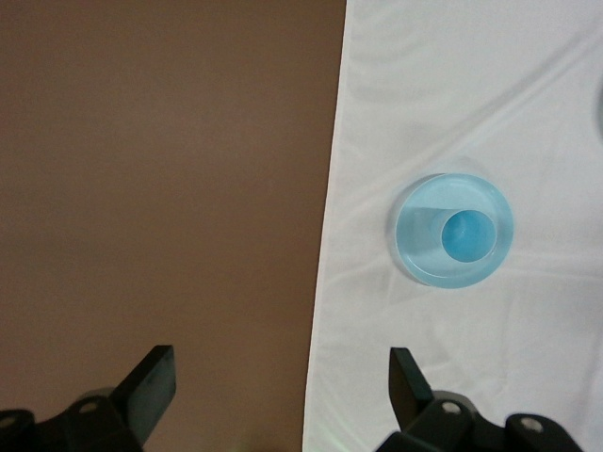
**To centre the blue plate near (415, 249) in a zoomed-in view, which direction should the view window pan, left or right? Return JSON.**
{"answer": "right"}

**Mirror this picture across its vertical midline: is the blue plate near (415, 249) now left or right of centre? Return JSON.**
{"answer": "left"}

